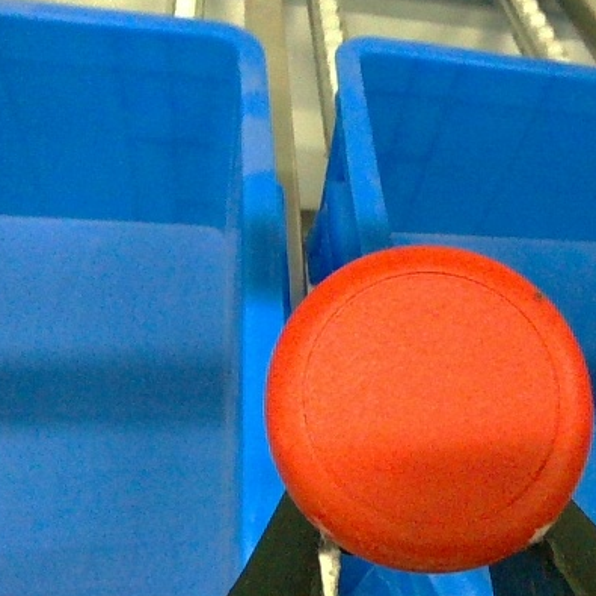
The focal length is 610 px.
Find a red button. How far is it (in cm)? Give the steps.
Pixel: (429, 408)
Edges: (266, 409), (593, 409)
Apparent size = 593 - 266 = 327 px
Actual size ≈ 3.6 cm
Depth = focal length × actual size / apparent size = 610 × 3.6 / 327 = 6.7 cm
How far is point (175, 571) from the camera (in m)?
0.326
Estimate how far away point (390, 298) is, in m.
0.069
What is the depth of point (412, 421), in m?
0.065
